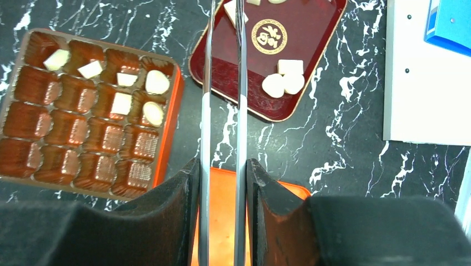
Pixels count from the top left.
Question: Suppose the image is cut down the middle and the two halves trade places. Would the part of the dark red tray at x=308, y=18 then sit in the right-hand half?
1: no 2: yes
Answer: 1

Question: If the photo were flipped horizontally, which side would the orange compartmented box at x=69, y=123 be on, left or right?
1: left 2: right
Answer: 2

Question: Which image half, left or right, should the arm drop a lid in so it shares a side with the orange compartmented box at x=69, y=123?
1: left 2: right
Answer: 1

